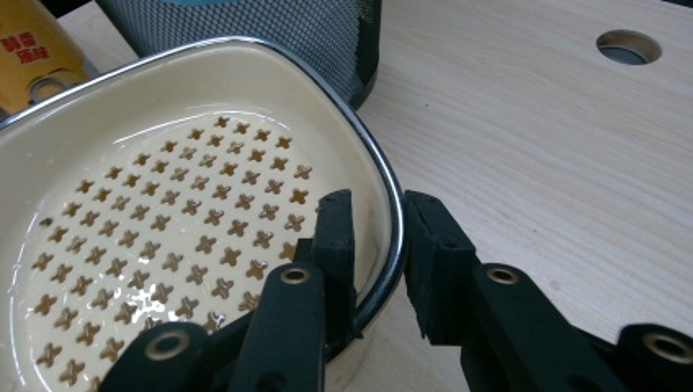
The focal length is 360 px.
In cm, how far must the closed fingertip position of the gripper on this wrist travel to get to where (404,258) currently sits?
2.6

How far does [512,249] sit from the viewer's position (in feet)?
0.728

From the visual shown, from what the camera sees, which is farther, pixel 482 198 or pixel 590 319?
pixel 482 198

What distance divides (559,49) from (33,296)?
0.401m

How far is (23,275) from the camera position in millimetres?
139

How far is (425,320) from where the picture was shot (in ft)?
0.262

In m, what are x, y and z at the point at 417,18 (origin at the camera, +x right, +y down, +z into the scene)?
(0.074, -0.183, 0.365)

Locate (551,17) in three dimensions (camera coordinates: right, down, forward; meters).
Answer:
(0.202, -0.175, 0.346)

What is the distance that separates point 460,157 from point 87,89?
0.225 meters

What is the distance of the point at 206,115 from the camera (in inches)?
6.89

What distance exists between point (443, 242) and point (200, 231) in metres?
0.108

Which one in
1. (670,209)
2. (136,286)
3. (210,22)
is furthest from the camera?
(670,209)

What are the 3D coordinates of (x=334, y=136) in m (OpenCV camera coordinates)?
(-0.005, -0.023, 0.139)

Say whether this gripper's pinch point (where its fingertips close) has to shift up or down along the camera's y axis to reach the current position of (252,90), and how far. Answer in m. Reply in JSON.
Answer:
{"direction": "up", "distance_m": 0.057}

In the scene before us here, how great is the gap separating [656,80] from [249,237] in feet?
1.128

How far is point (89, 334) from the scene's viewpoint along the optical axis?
122 mm

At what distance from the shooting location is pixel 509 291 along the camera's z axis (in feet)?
0.215

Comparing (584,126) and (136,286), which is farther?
(584,126)

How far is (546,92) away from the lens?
292mm

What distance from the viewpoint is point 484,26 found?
1.140ft

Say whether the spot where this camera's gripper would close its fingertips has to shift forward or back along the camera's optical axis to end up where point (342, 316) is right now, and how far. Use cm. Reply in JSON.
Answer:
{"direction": "back", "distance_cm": 3.5}

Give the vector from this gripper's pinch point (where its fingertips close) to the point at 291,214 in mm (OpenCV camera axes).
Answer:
(-31, 1, 35)

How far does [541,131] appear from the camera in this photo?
0.885 feet

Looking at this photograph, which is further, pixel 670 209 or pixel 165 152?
pixel 670 209

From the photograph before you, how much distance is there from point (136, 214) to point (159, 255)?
27 millimetres

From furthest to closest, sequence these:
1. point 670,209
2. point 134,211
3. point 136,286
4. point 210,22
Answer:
point 670,209 → point 210,22 → point 134,211 → point 136,286

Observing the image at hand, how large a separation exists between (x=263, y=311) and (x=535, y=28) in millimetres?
385
